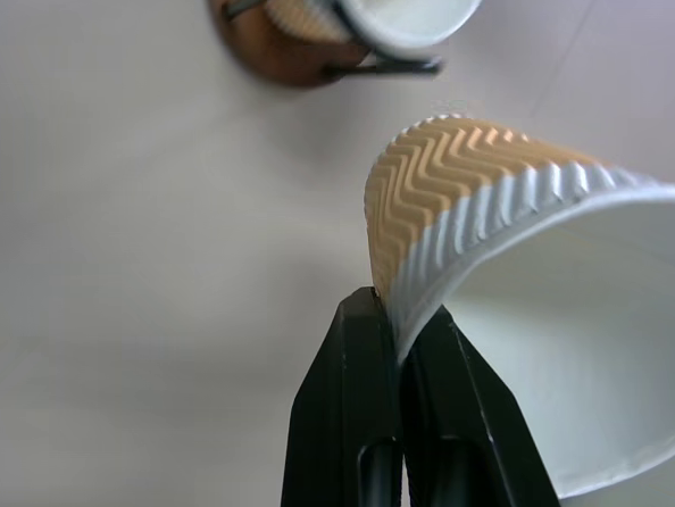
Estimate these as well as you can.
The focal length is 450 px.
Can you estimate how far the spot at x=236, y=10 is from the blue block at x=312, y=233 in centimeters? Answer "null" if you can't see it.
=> null
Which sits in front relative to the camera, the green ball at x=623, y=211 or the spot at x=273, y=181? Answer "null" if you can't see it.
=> null
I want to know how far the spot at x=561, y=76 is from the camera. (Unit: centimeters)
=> approx. 38.3 cm
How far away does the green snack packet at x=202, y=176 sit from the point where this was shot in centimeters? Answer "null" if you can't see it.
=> null
